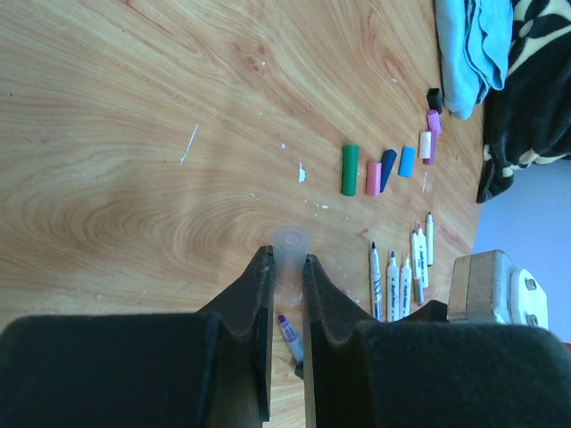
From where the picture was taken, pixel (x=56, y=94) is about 13 centimetres away.
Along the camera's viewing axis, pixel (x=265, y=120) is 21 centimetres out.
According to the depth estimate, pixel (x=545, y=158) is 65 centimetres from the camera.
